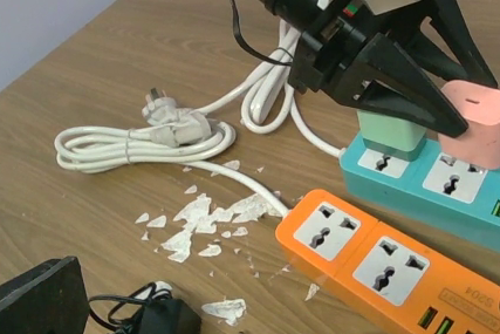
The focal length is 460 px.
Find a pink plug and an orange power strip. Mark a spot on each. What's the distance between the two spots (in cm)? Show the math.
Pink plug: pixel (485, 144), depth ≈ 26.4 cm
Orange power strip: pixel (438, 307), depth ≈ 24.5 cm
Difference across the image ≈ 9.3 cm
Depth difference = 26.4 − 24.5 = 1.9 cm
Distance = √(difference across the image² + depth difference²) = √(9.3² + 1.9²) = 9.5 cm
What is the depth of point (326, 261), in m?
0.28
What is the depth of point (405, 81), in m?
0.24
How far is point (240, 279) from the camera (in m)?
0.32
